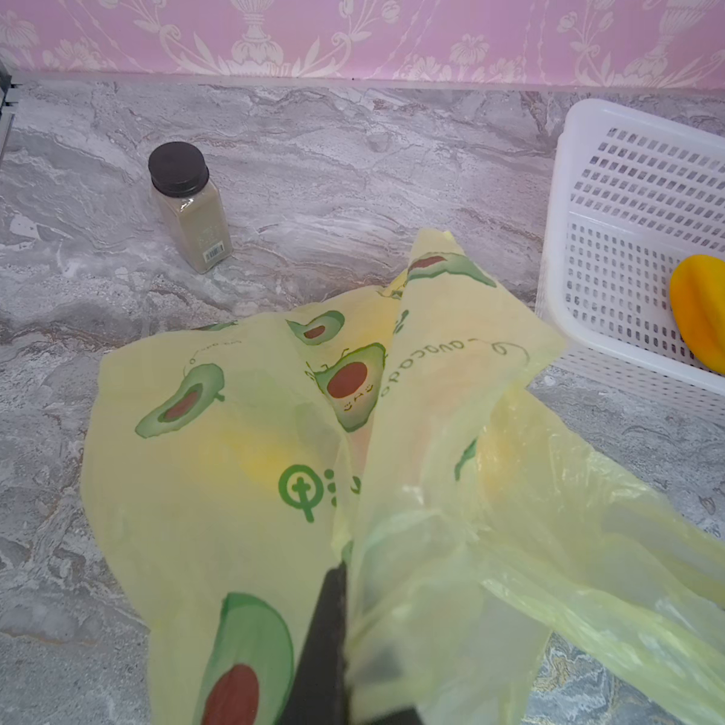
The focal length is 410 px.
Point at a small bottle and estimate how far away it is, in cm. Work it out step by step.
Location: (186, 194)
Opposite edges: (164, 216), (218, 193)
Size in pixels = sqrt((218 - 164)**2 + (216 - 193)**2) = 59 px
Actual size ~ 4.7 cm
Distance = focal length * actual size / size in pixels = 410 * 4.7 / 59 = 32.7 cm
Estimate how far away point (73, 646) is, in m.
0.280
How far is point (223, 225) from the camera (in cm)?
37.2
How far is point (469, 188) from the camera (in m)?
0.481
